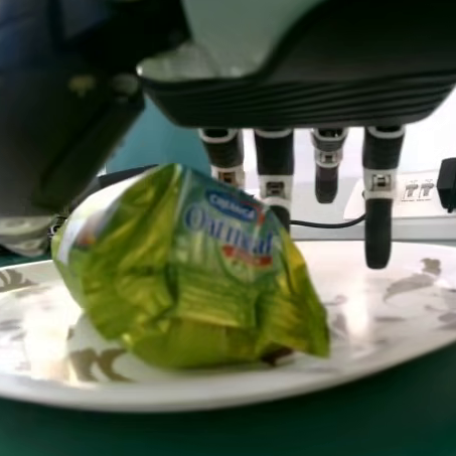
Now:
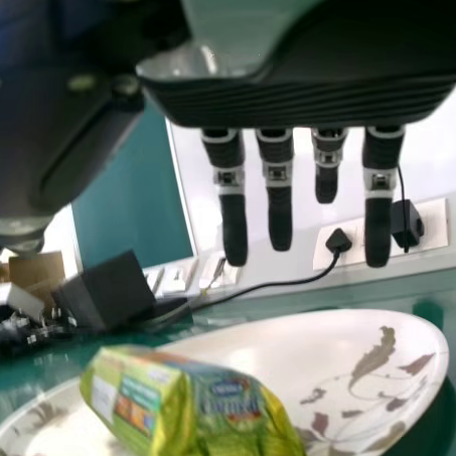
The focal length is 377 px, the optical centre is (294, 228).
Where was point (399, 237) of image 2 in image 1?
[444, 195]
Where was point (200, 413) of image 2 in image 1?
[182, 223]
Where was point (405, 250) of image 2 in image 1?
[448, 211]
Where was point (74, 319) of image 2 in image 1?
hidden
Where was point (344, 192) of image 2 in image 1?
hidden
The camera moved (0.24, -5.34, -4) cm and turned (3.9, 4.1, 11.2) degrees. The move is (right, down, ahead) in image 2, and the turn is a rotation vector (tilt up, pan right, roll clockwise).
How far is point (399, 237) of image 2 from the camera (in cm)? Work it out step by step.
Same point in image 1: (444, 195)
Lens distortion: too large to triangulate
Depth ~ 48.7 cm
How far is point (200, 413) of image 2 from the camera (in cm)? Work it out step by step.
Same point in image 1: (182, 223)
Lens distortion: too large to triangulate
Depth ~ 11.9 cm
